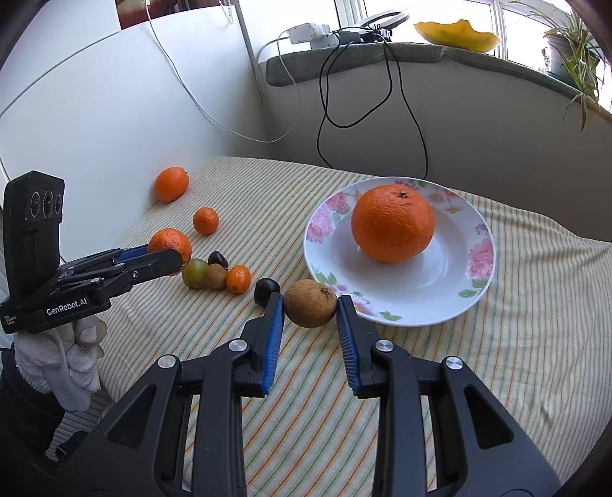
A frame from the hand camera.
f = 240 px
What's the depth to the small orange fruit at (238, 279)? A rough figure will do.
Looks like 216 millimeters.
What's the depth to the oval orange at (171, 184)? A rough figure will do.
Looks like 389 millimeters.
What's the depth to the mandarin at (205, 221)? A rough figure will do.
Looks like 292 millimeters.
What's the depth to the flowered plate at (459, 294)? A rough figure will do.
Looks like 150 millimeters.
